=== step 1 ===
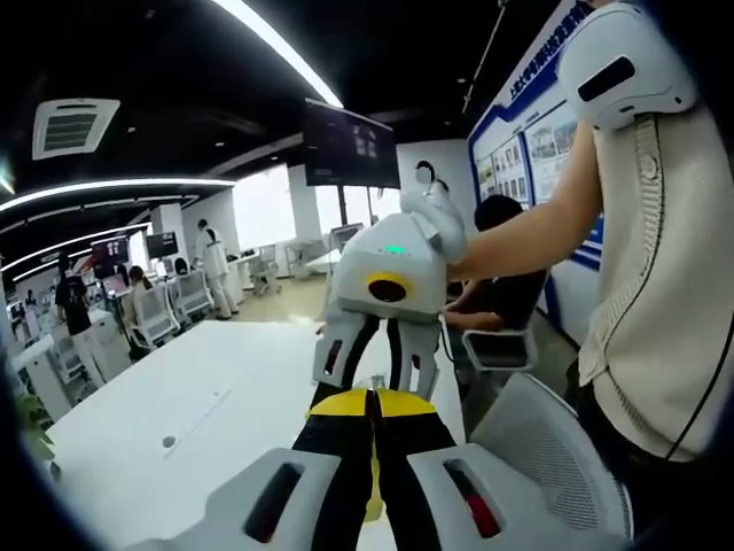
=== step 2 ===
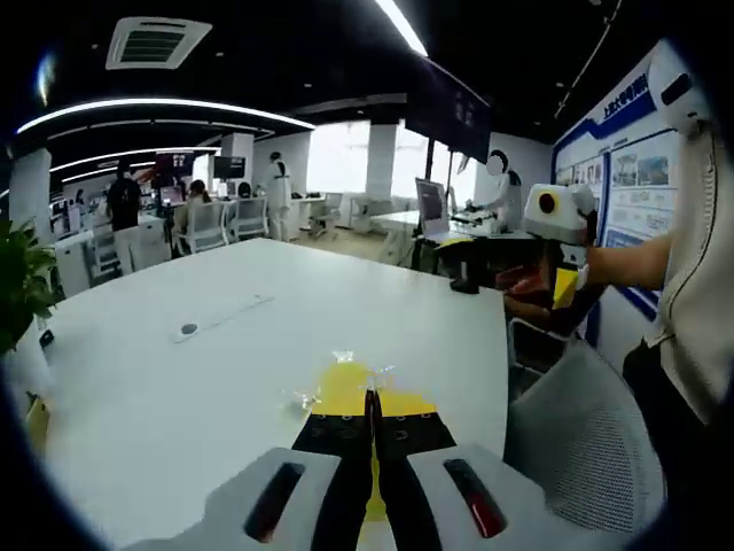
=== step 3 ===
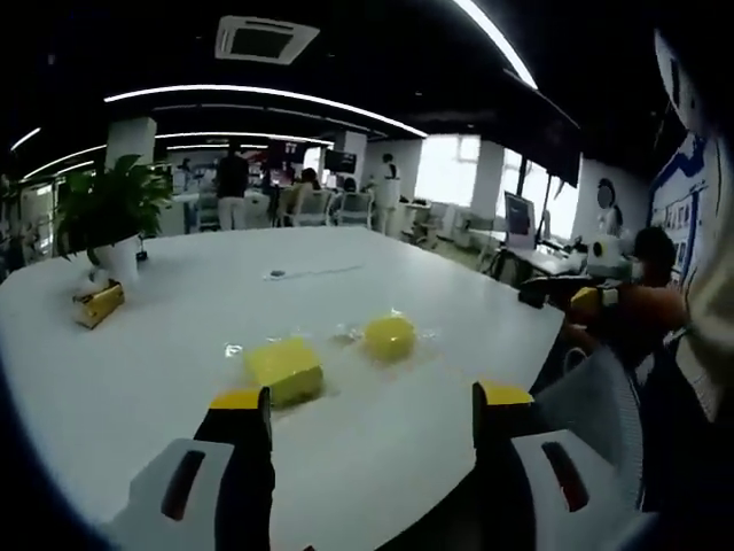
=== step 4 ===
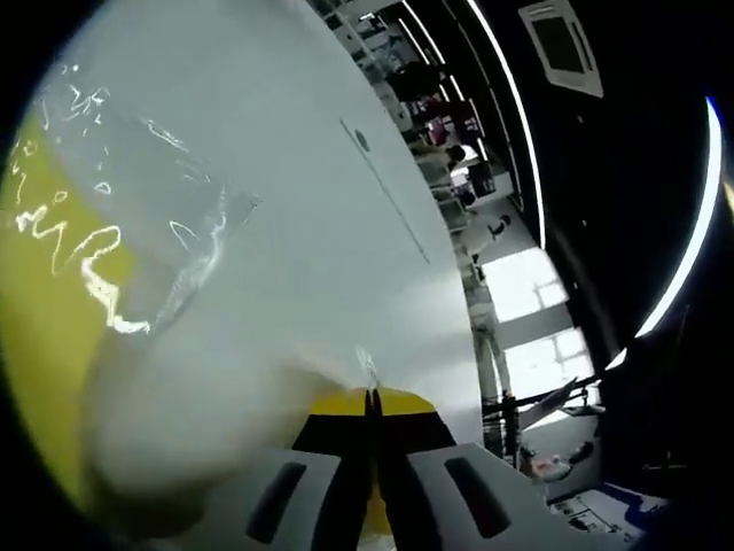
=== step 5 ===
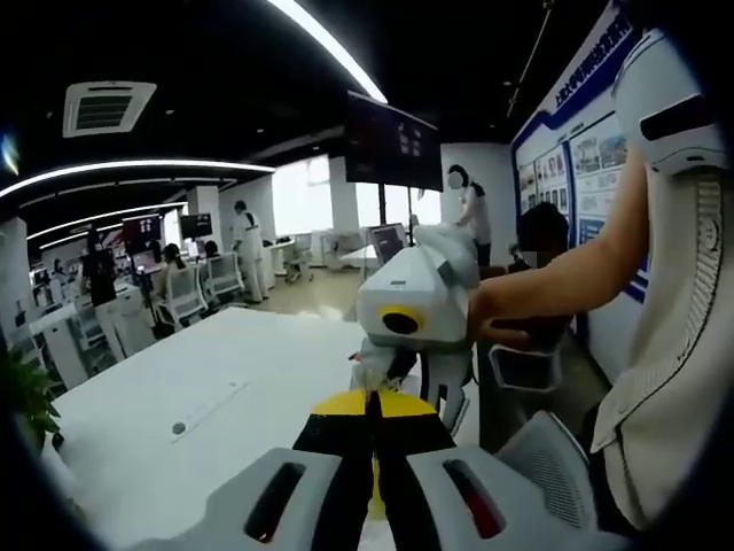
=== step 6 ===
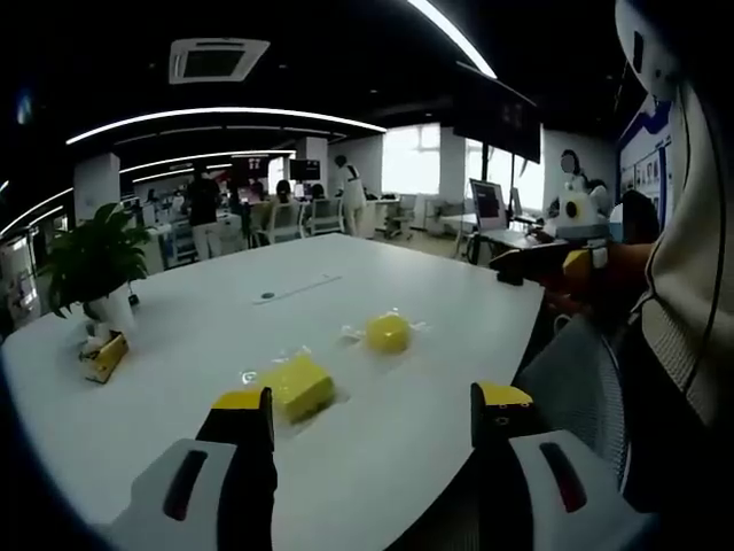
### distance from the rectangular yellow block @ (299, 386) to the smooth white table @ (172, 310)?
51.7 cm or so.

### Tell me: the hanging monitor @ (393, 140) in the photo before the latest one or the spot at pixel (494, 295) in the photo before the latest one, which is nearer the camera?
The spot at pixel (494, 295) in the photo before the latest one is nearer the lens.

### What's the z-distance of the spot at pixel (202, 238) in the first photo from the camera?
289.4 cm.

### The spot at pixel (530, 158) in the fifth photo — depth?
264.7 cm, roughly.

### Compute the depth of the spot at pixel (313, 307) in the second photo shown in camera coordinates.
Approximately 56.4 cm.

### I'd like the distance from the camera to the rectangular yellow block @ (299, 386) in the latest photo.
The rectangular yellow block @ (299, 386) in the latest photo sits about 28.4 cm away.

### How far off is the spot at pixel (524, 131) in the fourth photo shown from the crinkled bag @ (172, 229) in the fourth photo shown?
They're about 457.6 cm apart.

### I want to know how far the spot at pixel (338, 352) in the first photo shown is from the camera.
The spot at pixel (338, 352) in the first photo shown sits about 16.9 cm away.

